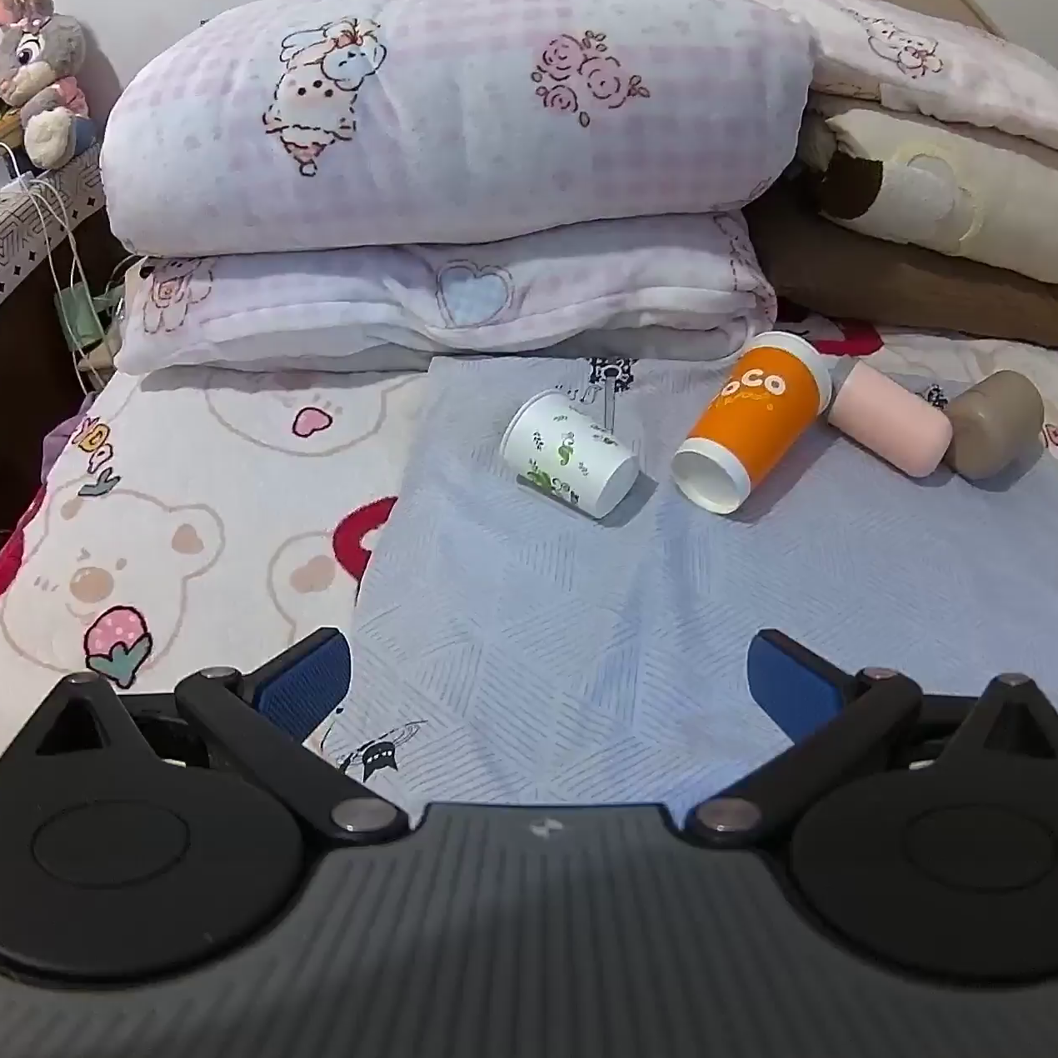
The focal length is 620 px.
If we cropped this photo down to only its right half, would the orange cup still be in it? -> yes
Would cropping away the left half of the photo leave the orange cup in it? -> yes
